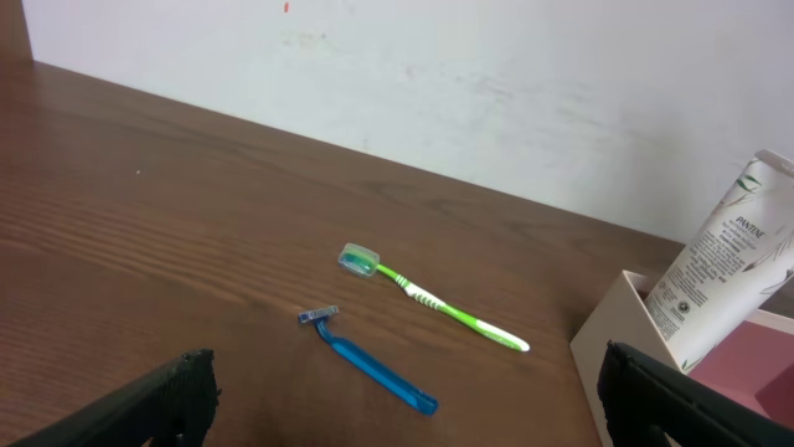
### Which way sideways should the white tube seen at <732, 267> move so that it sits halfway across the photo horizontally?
Left.

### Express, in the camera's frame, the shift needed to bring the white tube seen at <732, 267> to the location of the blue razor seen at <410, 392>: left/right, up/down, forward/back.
190 mm to the left, 90 mm down, 41 mm forward.

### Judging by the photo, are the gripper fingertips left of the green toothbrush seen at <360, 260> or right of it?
Right.

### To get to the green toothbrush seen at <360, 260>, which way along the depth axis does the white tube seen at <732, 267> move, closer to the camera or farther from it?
Farther.

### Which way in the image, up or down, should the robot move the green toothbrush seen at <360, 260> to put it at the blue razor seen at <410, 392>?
Down.

